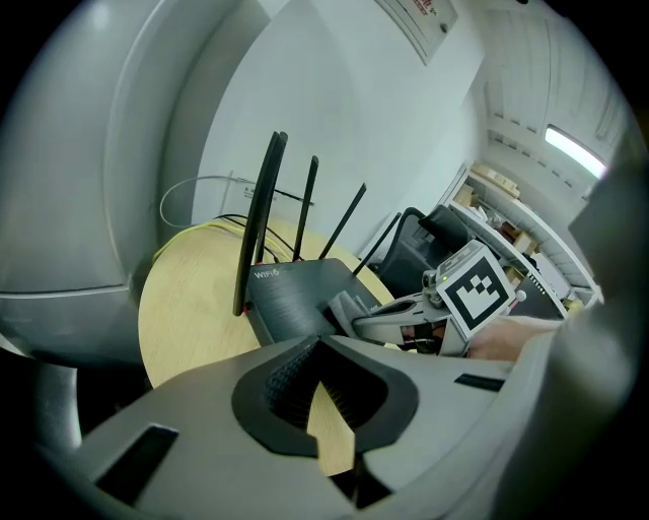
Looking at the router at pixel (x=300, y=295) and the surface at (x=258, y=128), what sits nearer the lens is the router at pixel (x=300, y=295).
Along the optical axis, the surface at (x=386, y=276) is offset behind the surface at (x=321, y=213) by 255 mm.
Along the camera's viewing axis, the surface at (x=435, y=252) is 837 mm out.
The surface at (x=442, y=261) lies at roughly 839 mm from the camera.
